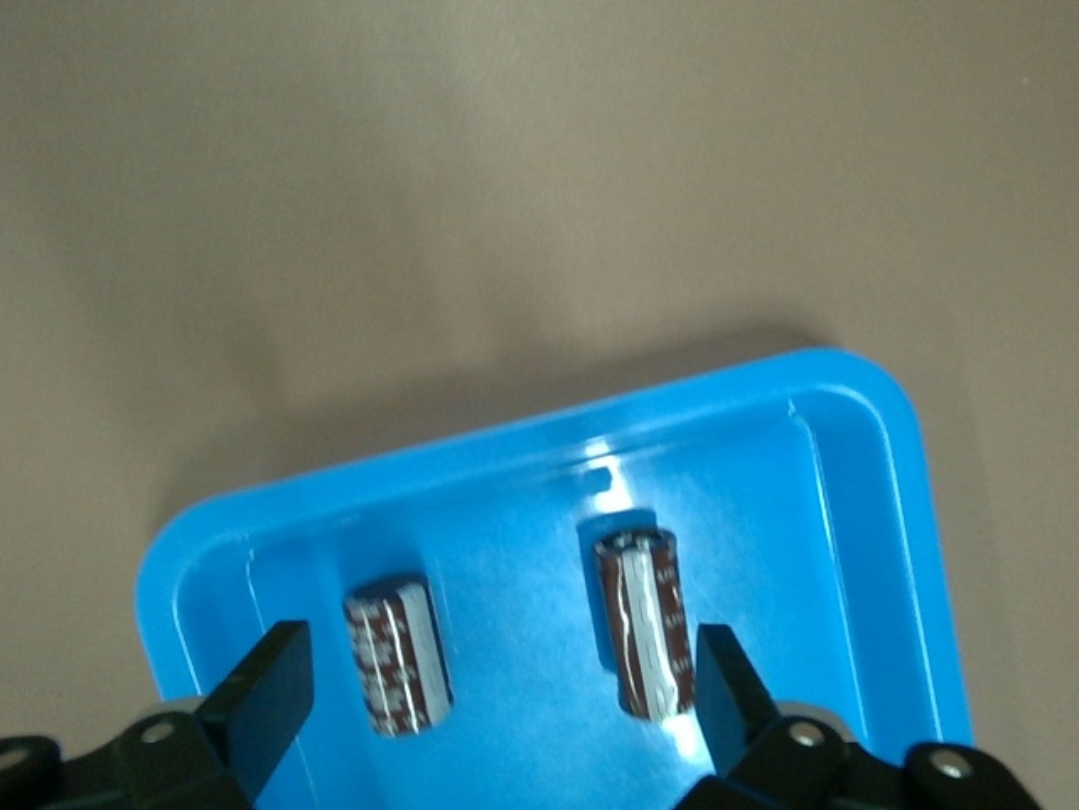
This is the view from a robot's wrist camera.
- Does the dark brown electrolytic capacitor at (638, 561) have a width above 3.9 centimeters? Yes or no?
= no
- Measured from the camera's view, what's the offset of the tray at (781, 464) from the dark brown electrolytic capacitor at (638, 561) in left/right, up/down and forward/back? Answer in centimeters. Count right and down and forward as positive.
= +5.8, -2.9, +3.1
